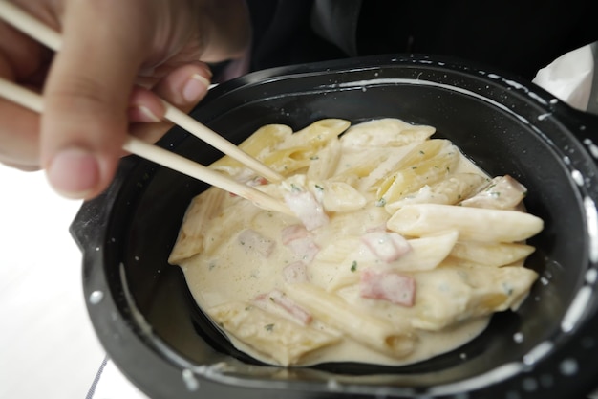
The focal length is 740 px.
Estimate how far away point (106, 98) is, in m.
0.19
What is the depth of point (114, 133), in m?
0.19
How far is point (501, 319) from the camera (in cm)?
21.6
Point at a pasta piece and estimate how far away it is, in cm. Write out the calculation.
Position in the image: (464, 223)
Edge pixels: (390, 219), (543, 227)
Apparent span = √((543 − 390)² + (227 − 219)²) = 153 px
True span ≈ 4.6 cm
Depth = focal length × true span / apparent span = 740 × 4.6 / 153 = 22.2 cm
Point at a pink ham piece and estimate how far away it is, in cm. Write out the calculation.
Position in the image: (285, 305)
Edge pixels: (259, 295), (312, 319)
Apparent span = √((312 − 259)² + (319 − 295)²) = 58 px
True span ≈ 1.8 cm
Depth = focal length × true span / apparent span = 740 × 1.8 / 58 = 23.0 cm
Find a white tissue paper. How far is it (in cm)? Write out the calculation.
Position in the image: (570, 77)
Edge pixels: (554, 95), (592, 51)
Apparent span = √((592 − 554)² + (95 − 51)²) = 58 px
True span ≈ 2.4 cm
Depth = focal length × true span / apparent span = 740 × 2.4 / 58 = 30.6 cm
